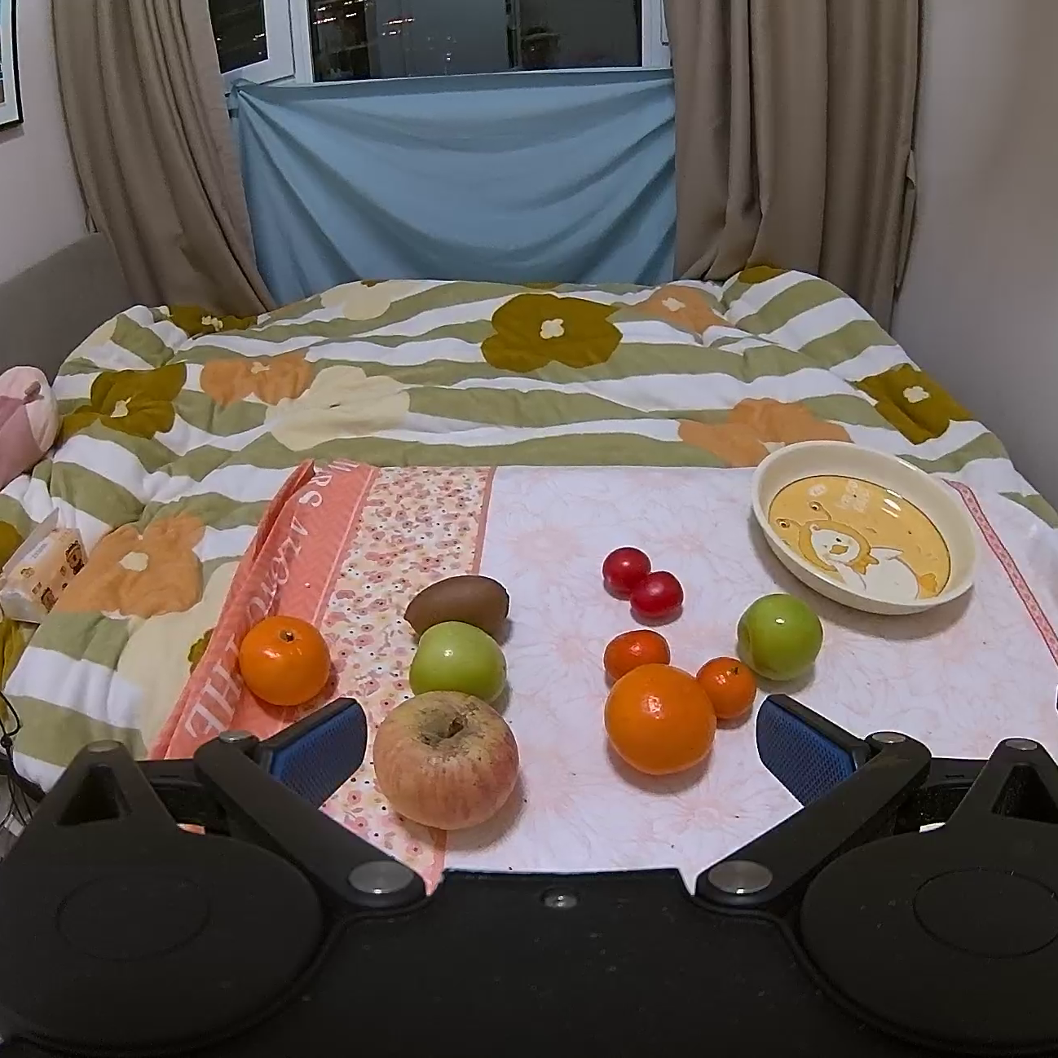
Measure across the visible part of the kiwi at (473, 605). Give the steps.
Real span: about 6.2 cm
Endpoints: (409, 604), (509, 607)
Span in pixels = sqrt((509 - 409)^2 + (607 - 604)^2) = 100 px
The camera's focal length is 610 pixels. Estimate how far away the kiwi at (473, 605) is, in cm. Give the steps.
Depth = focal length * real span / span in pixels = 610 * 6.2 / 100 = 37.8 cm
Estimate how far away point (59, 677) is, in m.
0.541
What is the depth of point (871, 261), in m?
1.297
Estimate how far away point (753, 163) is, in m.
1.071
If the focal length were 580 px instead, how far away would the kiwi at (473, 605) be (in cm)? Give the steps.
Depth = focal length * real span / span in pixels = 580 * 6.2 / 100 = 36.0 cm
